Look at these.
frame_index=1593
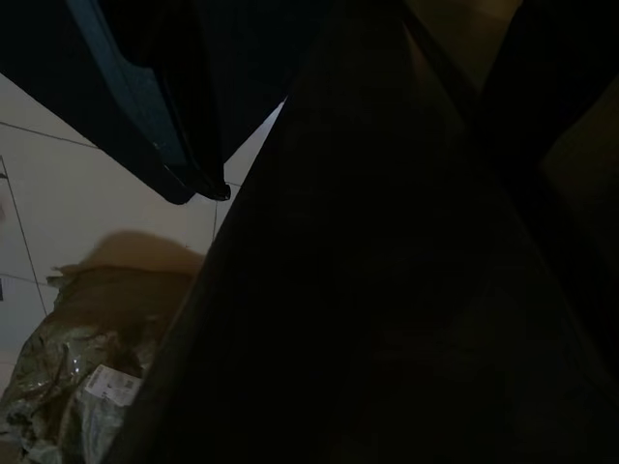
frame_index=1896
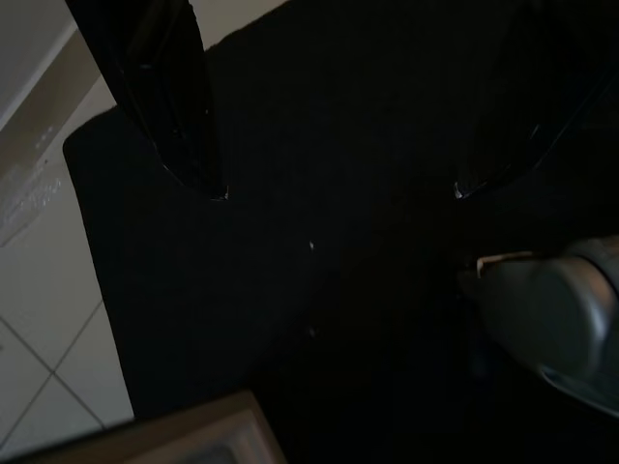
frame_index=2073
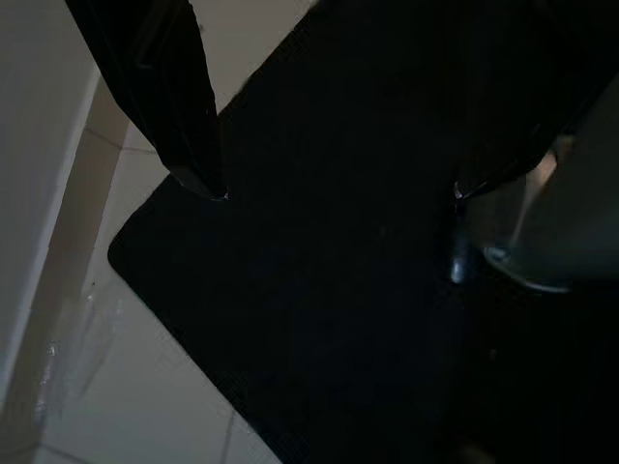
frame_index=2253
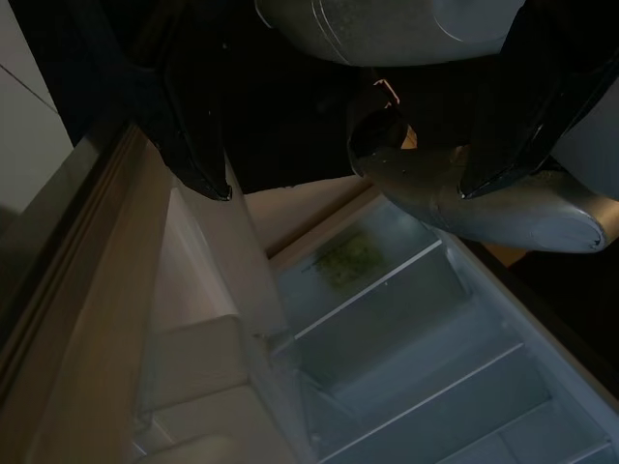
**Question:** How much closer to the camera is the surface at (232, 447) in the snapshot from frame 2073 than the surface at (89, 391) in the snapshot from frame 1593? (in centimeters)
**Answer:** 26.8 cm.

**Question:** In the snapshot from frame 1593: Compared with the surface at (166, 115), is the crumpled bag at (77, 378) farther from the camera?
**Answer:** Yes.

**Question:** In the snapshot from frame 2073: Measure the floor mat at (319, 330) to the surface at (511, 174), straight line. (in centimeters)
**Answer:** 47.0 cm.

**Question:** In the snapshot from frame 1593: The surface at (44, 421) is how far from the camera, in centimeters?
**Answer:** 80.7 cm.

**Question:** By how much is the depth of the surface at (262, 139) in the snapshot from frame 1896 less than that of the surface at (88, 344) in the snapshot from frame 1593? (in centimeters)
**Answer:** 25.5 cm.

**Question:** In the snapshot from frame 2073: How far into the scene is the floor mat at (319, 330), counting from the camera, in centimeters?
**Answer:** 53.5 cm.

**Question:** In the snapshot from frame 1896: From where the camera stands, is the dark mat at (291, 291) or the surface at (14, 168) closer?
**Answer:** The dark mat at (291, 291).

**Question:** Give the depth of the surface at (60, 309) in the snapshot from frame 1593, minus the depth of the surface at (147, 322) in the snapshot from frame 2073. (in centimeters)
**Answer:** 31.8 cm.

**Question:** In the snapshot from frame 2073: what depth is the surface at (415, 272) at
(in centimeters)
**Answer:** 51.9 cm.

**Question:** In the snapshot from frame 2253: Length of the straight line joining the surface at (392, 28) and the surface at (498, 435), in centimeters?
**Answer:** 64.3 cm.

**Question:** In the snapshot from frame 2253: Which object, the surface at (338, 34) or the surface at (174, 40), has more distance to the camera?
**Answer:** The surface at (338, 34).

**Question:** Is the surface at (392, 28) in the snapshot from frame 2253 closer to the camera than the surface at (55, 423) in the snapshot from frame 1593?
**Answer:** Yes.

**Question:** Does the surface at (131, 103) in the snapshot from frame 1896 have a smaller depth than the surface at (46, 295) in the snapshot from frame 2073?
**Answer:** Yes.

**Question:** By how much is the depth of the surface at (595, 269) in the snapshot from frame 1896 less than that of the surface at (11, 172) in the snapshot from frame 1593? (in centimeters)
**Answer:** 71.7 cm.

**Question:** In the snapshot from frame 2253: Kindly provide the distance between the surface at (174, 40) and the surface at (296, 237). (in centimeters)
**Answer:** 89.0 cm.

